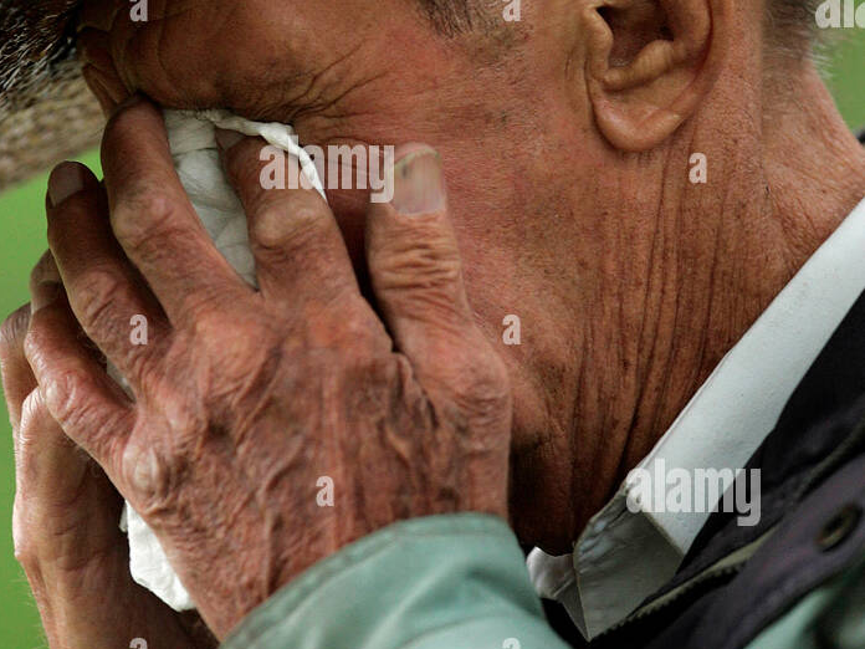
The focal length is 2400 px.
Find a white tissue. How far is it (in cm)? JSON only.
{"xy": [233, 250], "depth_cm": 56.6}
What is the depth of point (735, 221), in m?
0.573
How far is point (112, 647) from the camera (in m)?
0.650
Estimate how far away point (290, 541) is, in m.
0.517
